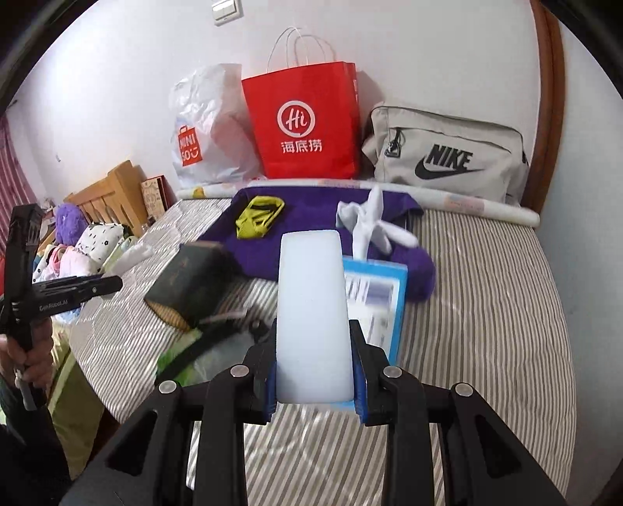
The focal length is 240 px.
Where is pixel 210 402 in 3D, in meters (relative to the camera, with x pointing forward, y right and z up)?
(0.058, -0.032, -0.041)

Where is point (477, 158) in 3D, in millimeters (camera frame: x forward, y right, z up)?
(343, 304, 201)

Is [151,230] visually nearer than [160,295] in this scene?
No

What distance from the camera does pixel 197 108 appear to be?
0.424 m

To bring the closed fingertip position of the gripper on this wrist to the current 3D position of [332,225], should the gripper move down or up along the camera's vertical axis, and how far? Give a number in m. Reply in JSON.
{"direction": "up", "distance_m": 0.104}

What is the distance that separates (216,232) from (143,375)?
26.9cm

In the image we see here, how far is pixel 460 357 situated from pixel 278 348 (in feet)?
0.757

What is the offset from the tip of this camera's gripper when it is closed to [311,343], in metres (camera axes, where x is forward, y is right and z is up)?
(-0.040, -0.003, 0.006)

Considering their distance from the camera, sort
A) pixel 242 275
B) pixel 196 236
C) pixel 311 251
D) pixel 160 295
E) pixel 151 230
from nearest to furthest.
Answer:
1. pixel 311 251
2. pixel 160 295
3. pixel 242 275
4. pixel 196 236
5. pixel 151 230

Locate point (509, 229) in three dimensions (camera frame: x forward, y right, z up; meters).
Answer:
(0.354, 0.380, 0.070)

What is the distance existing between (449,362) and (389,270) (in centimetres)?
12.6

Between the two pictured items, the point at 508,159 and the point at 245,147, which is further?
the point at 245,147

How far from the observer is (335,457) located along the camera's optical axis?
17.1 centimetres

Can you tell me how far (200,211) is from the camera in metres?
0.529

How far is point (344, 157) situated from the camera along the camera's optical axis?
1.561 ft

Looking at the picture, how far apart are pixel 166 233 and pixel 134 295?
7.39 inches

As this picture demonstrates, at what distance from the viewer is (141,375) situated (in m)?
0.241

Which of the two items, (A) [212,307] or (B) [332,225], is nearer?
(A) [212,307]

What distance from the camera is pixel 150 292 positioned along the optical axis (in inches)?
10.38

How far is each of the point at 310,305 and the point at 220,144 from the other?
528 mm

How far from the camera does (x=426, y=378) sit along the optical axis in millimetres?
212

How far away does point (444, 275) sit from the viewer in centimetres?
30.4

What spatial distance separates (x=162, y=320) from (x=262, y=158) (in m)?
0.429

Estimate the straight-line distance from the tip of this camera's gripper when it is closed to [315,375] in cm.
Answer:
4.6

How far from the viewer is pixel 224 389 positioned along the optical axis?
6.5 cm

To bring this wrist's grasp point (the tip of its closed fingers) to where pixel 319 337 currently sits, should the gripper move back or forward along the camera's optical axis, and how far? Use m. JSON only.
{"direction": "back", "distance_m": 0.039}

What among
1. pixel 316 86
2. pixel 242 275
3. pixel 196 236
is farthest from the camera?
pixel 196 236
